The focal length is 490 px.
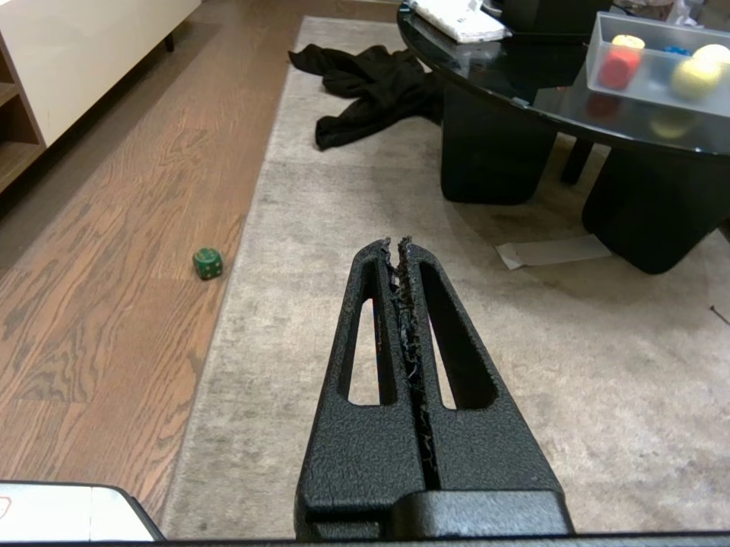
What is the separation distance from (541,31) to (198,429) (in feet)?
3.04

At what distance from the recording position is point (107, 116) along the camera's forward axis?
1.44 meters

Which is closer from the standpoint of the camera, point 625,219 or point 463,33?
point 463,33

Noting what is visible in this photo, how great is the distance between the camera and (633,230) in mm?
1106

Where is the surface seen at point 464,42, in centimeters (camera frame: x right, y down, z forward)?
(17.9, -42.1, 90.7)

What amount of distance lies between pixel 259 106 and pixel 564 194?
944 millimetres

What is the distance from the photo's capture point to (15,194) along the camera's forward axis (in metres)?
1.13

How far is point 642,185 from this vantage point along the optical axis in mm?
1043

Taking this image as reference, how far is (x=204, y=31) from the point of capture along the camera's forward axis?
1995 mm

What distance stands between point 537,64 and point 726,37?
30.0 cm

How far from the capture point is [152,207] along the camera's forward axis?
1151 mm

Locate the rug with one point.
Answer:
(506,365)

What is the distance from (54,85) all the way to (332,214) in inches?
27.36

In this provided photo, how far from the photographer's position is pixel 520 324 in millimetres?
983

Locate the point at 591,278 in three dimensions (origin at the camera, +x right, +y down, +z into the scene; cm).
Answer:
(48.8, 1.0, 109.7)

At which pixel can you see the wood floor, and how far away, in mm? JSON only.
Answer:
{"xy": [87, 303], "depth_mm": 925}

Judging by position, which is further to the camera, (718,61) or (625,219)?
(625,219)

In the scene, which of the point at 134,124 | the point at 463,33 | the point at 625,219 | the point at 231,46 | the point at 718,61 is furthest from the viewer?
the point at 231,46

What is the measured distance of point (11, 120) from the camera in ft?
3.39
